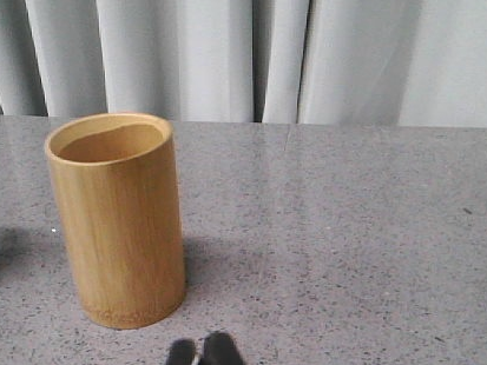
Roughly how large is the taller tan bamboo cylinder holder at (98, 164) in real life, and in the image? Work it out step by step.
Actual size ≈ 14.7 cm
Opposite edges: (105, 115), (130, 327)
Apparent size = √((130 − 105)² + (327 − 115)²) = 213 px
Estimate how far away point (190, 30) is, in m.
0.677
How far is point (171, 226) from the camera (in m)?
0.377
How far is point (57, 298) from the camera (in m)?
0.435
